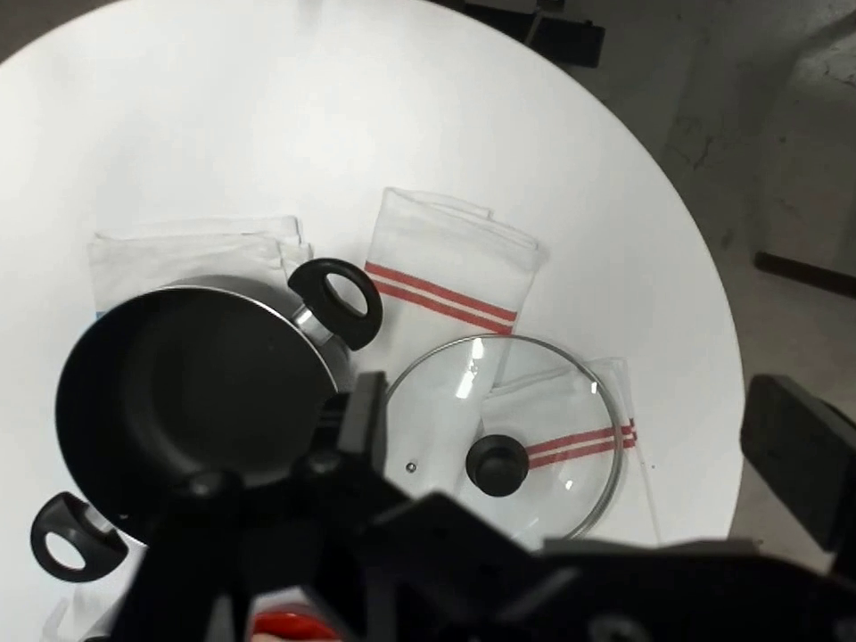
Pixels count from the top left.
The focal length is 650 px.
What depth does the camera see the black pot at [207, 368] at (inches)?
25.6 inches
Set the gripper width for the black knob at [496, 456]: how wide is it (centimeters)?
5.7 centimeters
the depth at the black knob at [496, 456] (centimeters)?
61.8 centimeters
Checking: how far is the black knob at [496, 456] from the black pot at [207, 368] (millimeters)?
297 millimeters
